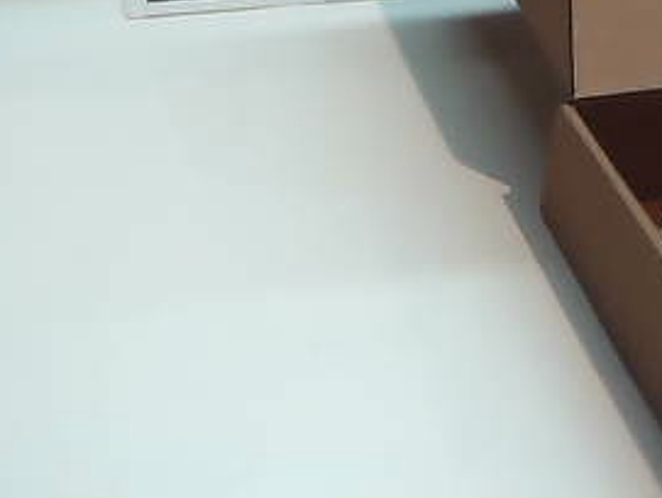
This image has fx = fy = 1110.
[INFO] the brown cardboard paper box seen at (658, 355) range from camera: 43.3 cm.
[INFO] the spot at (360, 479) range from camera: 41.2 cm.
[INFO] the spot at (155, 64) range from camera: 59.5 cm.
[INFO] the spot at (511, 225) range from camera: 51.5 cm.
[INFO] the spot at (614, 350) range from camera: 46.6 cm.
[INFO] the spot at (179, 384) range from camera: 43.7 cm.
